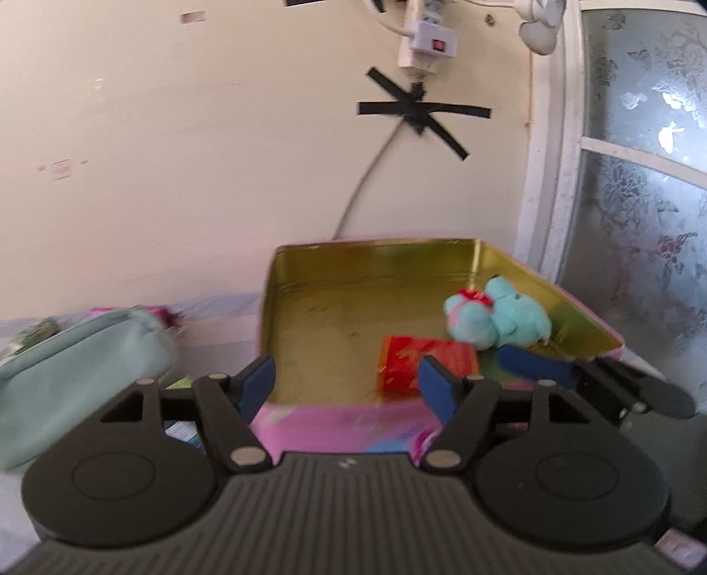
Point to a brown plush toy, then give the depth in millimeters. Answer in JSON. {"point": null, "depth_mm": null}
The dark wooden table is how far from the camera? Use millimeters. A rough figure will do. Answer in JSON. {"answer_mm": null}
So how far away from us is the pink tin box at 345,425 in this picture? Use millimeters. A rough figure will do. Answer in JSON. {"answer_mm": 166}
